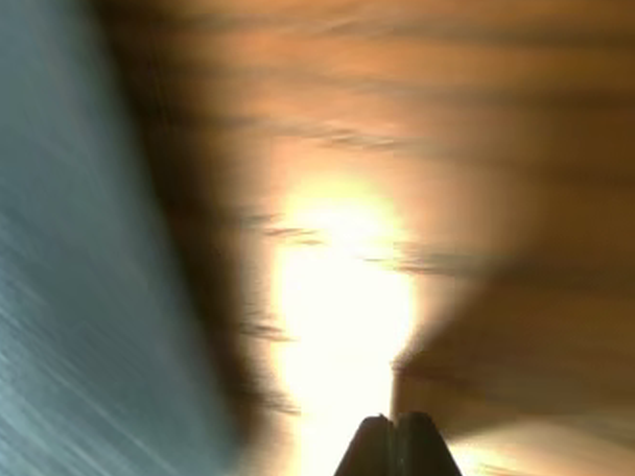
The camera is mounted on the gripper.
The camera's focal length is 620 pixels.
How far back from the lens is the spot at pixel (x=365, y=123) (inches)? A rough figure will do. Depth: 3 in.
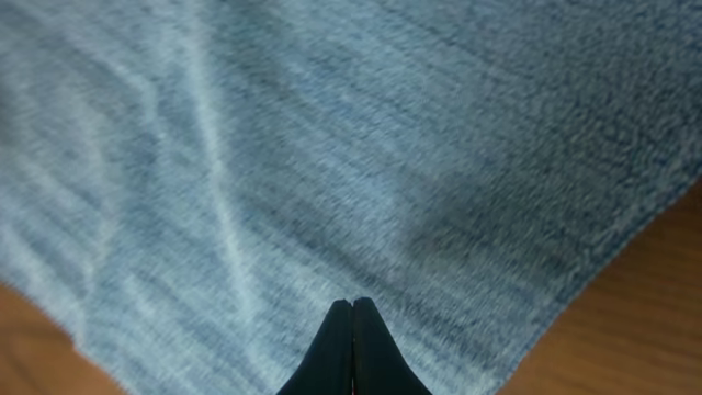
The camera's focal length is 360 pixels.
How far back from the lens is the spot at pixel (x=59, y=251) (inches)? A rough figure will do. Depth: 7 in.
